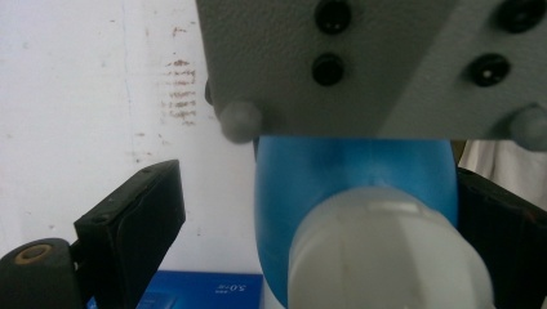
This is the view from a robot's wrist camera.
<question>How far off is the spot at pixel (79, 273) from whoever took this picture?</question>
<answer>65 millimetres.</answer>
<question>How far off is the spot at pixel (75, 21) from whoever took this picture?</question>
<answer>302 millimetres.</answer>
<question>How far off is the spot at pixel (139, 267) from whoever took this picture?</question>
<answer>78 millimetres.</answer>
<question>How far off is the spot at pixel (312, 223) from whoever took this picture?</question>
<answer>65 millimetres.</answer>
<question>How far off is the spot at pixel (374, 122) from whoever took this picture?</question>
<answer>54 millimetres.</answer>
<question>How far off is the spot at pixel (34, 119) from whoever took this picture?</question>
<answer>325 millimetres.</answer>
